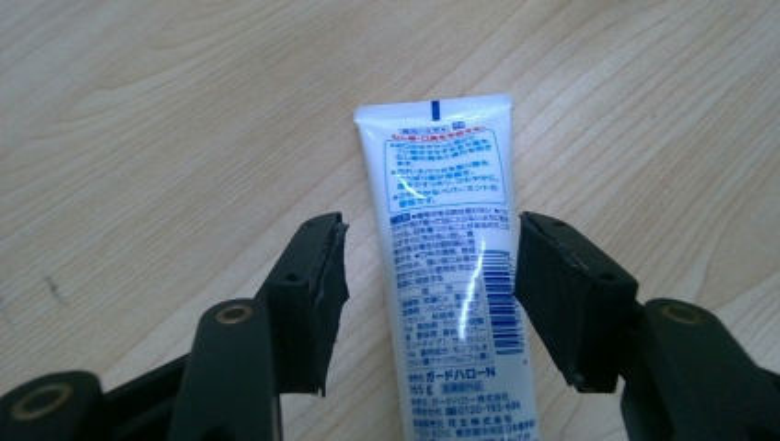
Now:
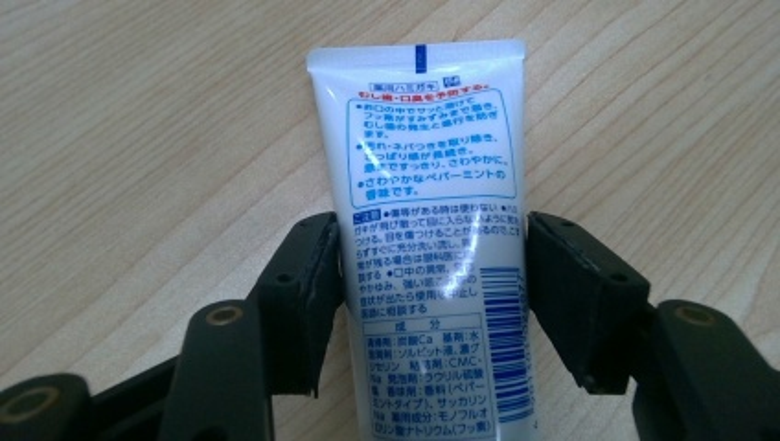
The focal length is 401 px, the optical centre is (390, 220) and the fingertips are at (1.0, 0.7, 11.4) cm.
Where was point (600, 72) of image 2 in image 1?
[570, 115]
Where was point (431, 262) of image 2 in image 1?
[445, 247]
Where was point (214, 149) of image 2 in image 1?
[287, 179]
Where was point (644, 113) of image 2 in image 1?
[605, 143]
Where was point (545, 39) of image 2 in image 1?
[527, 93]
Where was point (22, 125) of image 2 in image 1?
[156, 167]
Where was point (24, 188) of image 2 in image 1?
[155, 210]
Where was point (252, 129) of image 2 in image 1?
[315, 164]
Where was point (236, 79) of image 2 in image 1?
[303, 130]
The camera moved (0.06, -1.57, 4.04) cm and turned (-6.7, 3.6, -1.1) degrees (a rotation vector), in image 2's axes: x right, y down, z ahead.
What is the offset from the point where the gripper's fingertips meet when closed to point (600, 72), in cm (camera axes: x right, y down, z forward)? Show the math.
Match in image 1: (570, 115)
Lens distortion: small
With the camera's turn undone = (570, 115) rotated by (6.7, -3.6, 1.1) degrees = (549, 70)
Shift in x = 549 - 600 = -51 px
Pixels from centre = 549 - 390 = 159 px
Depth = (focal length × move right - pixels from centre × move ahead) / shift = (401 × 0.06 - 159 × 4.04) / (-51) = (24.06 - 642.36) / (-51) = -618.3 / (-51) = 12.1 cm
Right of the camera = (x - centre x) × depth / focal length = (600 - 390) × 12.1 / 401 = 6.3 cm
Down from the camera = (y - centre y) × depth / focal length = (72 - 220) × 12.1 / 401 = -4.5 cm
Offset = (right, down, depth) - fingertips = (6.3, -4.5, 12.1) - (1.0, 0.7, 11.4) = (5.3, -5.2, 0.7) cm
Between the fingers? no
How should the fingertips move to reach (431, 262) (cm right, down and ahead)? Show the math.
Match in image 1: (445, 247)
Lens distortion: small
With the camera's turn undone = (445, 247) rotated by (6.7, -3.6, 1.1) degrees = (419, 201)
Shift in y = 201 - 262 = -61 px
Pixels from centre = 201 - 220 = -19 px
Depth = (focal length × move down - pixels from centre × move ahead) / shift = (401 × (-1.57) - (-19) × 4.04) / (-61) = (-629.57 - (-76.76)) / (-61) = -552.81 / (-61) = 9.1 cm
Right of the camera = (x - centre x) × depth / focal length = (431 - 390) × 9.1 / 401 = 0.9 cm
Down from the camera = (y - centre y) × depth / focal length = (262 - 220) × 9.1 / 401 = 1.0 cm
Offset = (right, down, depth) - fingertips = (0.9, 1.0, 9.1) - (1.0, 0.7, 11.4) = (-0.1, 0.3, -2.3) cm
Between the fingers? yes
